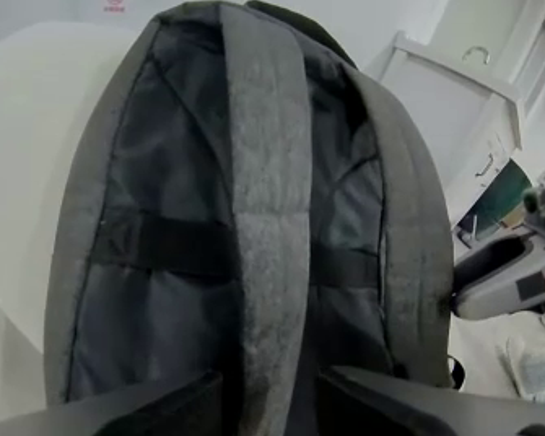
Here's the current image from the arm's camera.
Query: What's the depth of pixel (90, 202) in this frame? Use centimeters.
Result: ~13.6 cm.
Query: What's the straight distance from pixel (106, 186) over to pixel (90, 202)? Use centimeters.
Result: ~1.5 cm.
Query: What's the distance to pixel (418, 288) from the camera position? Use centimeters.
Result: ~20.0 cm.
